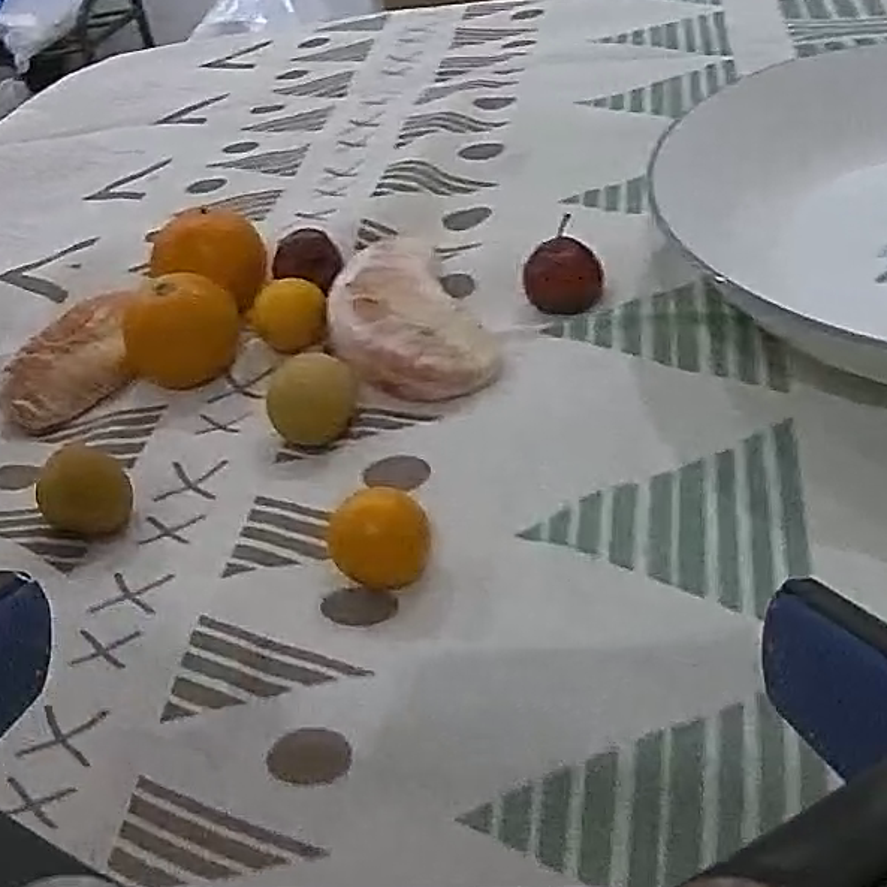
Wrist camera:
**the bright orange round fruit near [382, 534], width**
Approximately 0.025 m

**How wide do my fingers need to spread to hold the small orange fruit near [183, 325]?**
Approximately 0.039 m

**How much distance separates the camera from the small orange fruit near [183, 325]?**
Approximately 0.355 m

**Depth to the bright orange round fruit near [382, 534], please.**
Approximately 0.264 m

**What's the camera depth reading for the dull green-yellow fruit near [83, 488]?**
Approximately 0.303 m

